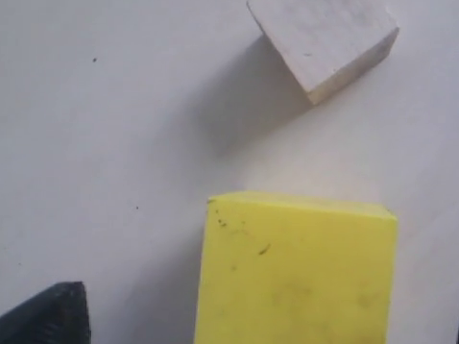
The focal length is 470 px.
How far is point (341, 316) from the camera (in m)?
0.143
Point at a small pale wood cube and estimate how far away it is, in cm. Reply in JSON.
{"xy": [330, 32], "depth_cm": 15.8}
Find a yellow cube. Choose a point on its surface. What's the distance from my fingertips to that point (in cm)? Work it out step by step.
Where the fingertips would meet: at (281, 319), depth: about 12.0 cm
Yellow cube: at (297, 280), depth: about 14.4 cm
Ahead = object depth - fingertip depth = 14.4 - 12.0 = 2.4 cm
Right of the fingertips: about 0.5 cm
Down from the fingertips: about -0.6 cm
Total distance = sqrt(ahead^2 + right^2 + down^2) = sqrt(2.4^2 + 0.5^2 + (-0.6)^2) = 2.5 cm
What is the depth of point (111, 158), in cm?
21.4
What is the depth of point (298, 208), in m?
0.141
